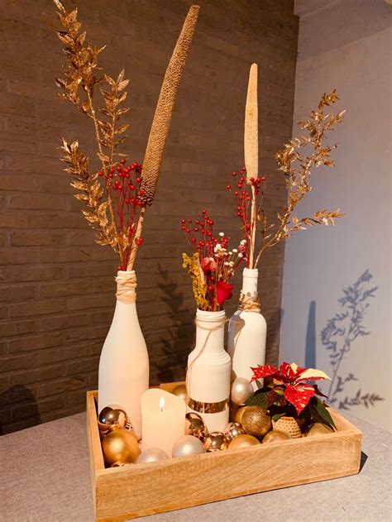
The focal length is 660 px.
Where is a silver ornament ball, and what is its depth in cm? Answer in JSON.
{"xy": [187, 447], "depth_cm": 100.2}
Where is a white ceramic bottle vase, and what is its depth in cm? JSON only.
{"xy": [125, 355], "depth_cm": 107.7}
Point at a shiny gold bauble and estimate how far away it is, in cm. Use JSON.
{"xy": [120, 447], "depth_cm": 100.2}
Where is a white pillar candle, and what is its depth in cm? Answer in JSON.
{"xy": [161, 419], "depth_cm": 103.8}
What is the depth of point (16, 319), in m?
1.617
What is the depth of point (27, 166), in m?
1.597
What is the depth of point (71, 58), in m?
1.046
